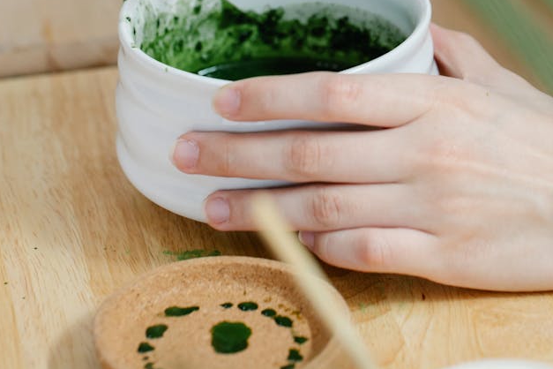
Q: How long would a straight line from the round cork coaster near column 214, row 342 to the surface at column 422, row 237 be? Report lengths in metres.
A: approx. 0.093 m
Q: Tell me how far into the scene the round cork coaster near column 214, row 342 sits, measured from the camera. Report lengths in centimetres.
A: approx. 67.0 cm
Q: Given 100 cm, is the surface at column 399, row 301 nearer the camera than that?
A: yes
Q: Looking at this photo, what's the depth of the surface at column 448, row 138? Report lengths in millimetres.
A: approx. 715 mm
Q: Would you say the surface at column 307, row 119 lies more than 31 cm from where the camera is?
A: yes
